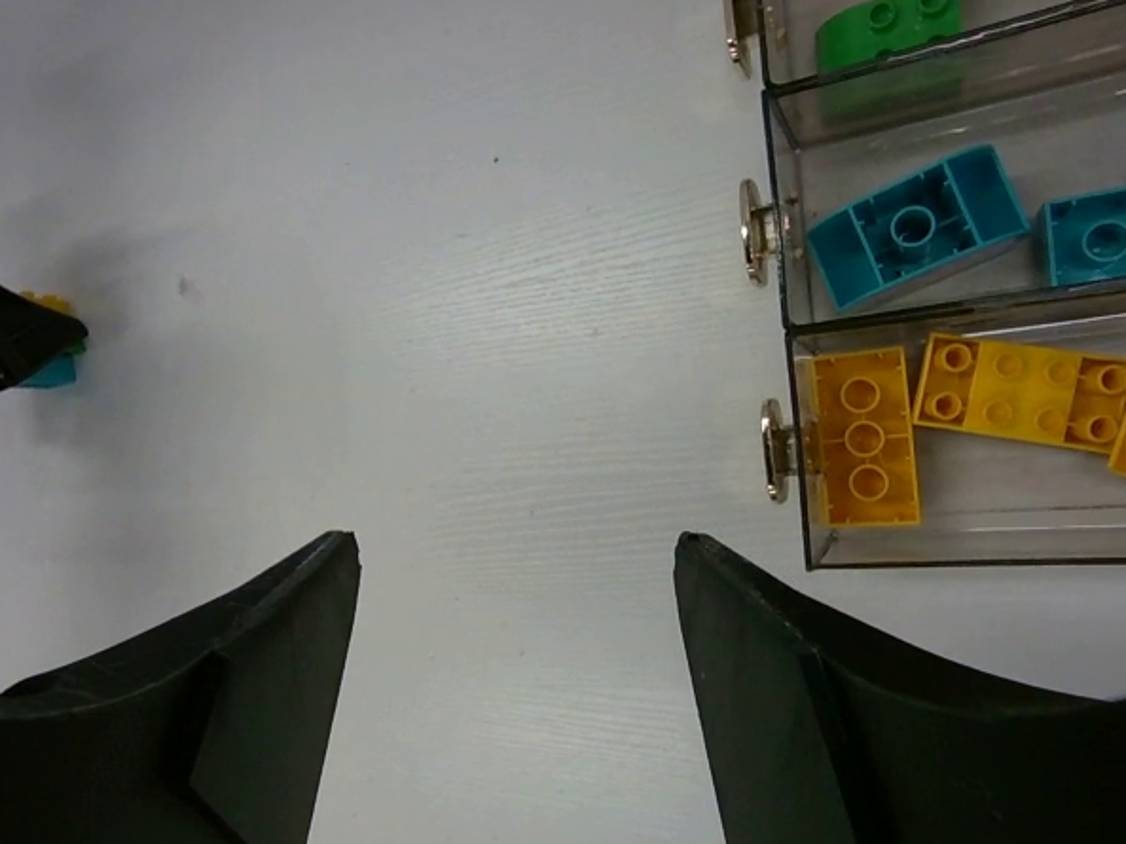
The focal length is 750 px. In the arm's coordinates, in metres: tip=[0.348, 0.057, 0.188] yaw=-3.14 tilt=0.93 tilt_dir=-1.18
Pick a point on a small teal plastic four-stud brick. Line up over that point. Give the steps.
Small teal plastic four-stud brick: at (946, 217)
Spot straight below the gripper: (719, 482)
Gap right in the image: about 0.082 m
Gap up in the image: about 0.091 m
Image right, in the arm's axes = (cos(yaw), sin(yaw)) = (cos(-3.14), sin(-3.14)) = (-1.000, -0.002)
Image up, in the arm's axes = (-sin(yaw), cos(yaw)) = (0.002, -1.000)
Move = gap right * image right + gap up * image up = 0.082 * (-1.000, -0.002) + 0.091 * (0.002, -1.000) = (-0.082, -0.091) m
Target = tip + move = (0.348, 0.057) + (-0.082, -0.091) = (0.266, -0.034) m
Length of the move = sqrt((-0.082)^2 + (-0.091)^2) = 0.122 m
Lined up to begin with (within 0.02 m)? 0.122 >= 0.02, so no
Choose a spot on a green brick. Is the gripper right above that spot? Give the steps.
Green brick: at (891, 23)
Spot straight below the gripper: (719, 482)
Gap right in the image: about 0.066 m
Gap up in the image: about 0.163 m
Image right, in the arm's axes = (cos(yaw), sin(yaw)) = (cos(-3.14), sin(-3.14)) = (-1.000, -0.002)
Image up, in the arm's axes = (-sin(yaw), cos(yaw)) = (0.002, -1.000)
Move = gap right * image right + gap up * image up = 0.066 * (-1.000, -0.002) + 0.163 * (0.002, -1.000) = (-0.066, -0.163) m
Target = tip + move = (0.348, 0.057) + (-0.066, -0.163) = (0.282, -0.106) m
Length of the move = sqrt((-0.066)^2 + (-0.163)^2) = 0.176 m
Lined up (within 0.02 m)? 0.176 >= 0.02, so no
